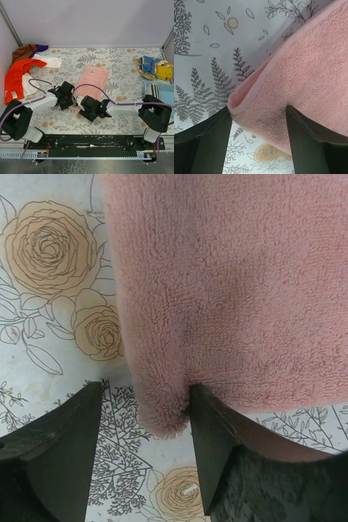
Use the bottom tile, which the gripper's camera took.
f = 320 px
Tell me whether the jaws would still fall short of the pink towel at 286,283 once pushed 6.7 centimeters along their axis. no
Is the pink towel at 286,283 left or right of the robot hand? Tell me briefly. In this image, the pink towel at 286,283 sits on the gripper's right.
